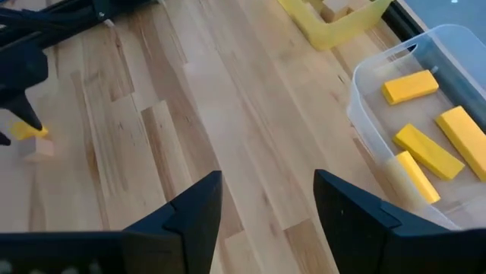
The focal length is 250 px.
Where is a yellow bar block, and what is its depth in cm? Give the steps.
Pixel: (427, 152)
Opposite edges: (420, 162), (435, 143)
Size in pixels = √((435 - 420)² + (162 - 143)²) = 24 px
Physical size ≈ 2.9 cm
Distance = focal length × physical size / size in pixels = 250 × 2.9 / 24 = 30.2 cm
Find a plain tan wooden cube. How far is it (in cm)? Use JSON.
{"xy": [36, 147], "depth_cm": 37.1}
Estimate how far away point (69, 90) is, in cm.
43.0
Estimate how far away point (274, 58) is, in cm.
38.8
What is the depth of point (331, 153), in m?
0.329
